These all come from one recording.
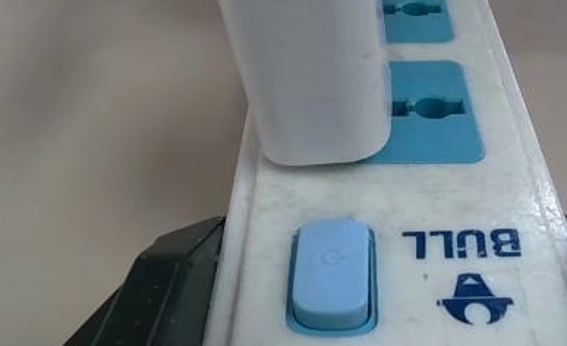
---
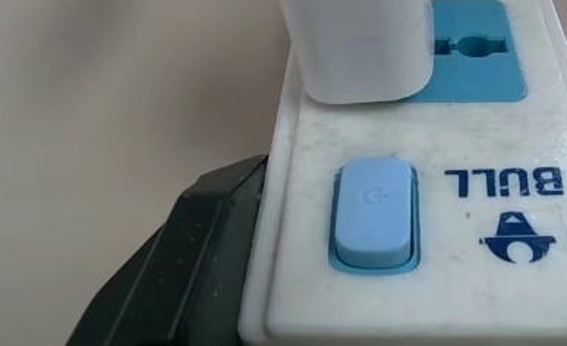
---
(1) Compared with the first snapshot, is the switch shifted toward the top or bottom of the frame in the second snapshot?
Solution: top
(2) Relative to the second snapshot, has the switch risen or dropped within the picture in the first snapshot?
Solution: dropped
